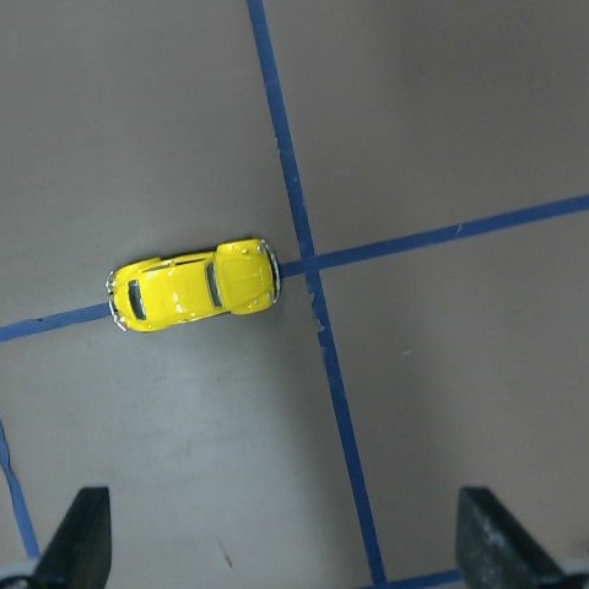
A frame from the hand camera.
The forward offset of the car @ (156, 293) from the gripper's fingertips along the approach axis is 18 cm.
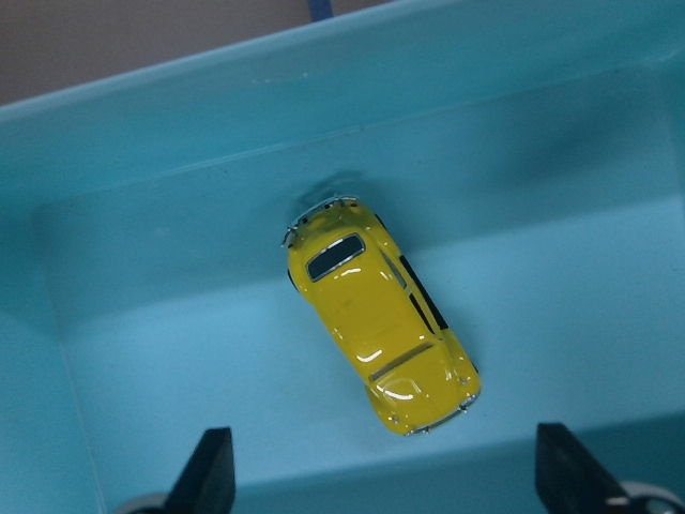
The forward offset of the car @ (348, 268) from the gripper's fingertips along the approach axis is 5 cm.
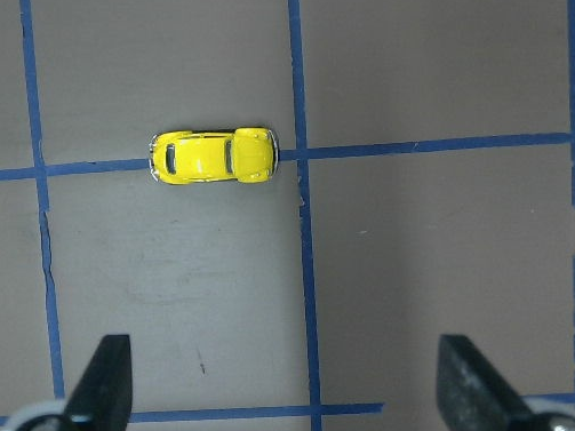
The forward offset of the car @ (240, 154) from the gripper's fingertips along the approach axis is 29 cm.
